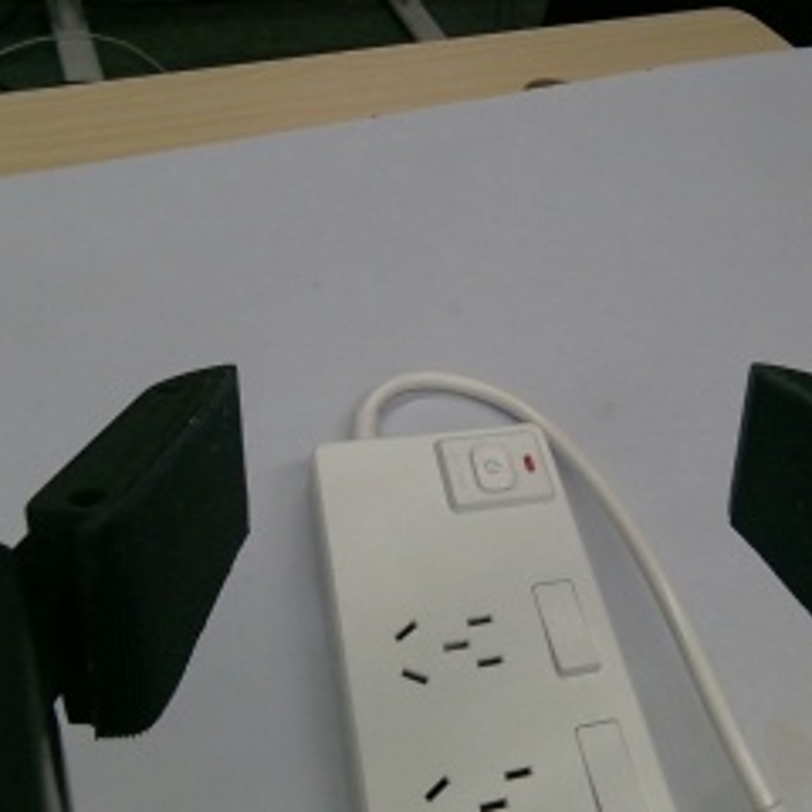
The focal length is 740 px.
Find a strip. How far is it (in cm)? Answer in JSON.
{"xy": [471, 661], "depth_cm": 21.7}
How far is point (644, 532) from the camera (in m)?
0.278
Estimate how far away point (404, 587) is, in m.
0.228
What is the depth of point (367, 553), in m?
0.233
